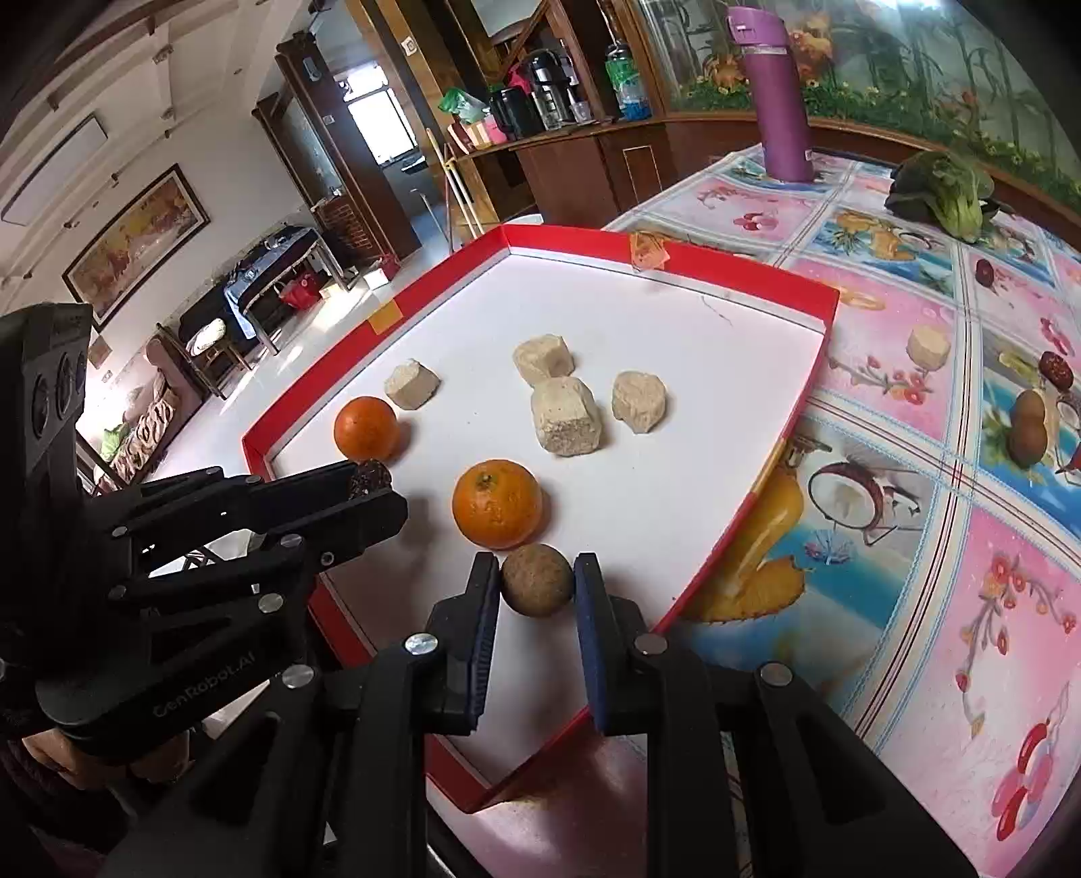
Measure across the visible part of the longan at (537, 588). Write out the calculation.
Actual size ≈ 2.2 cm
Endpoints: (537, 542), (537, 618)
Size in the image = 618 - 542 = 76 px
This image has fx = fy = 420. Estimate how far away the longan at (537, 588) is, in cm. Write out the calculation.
Distance = focal length · actual size / size in the image = 420 · 2.2 / 76 = 12.2 cm
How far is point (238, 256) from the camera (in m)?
3.35
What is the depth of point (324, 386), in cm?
26.1
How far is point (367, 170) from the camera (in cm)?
266.8
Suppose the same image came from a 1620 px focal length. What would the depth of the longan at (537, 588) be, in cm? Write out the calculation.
Distance = focal length · actual size / size in the image = 1620 · 2.2 / 76 = 46.9 cm
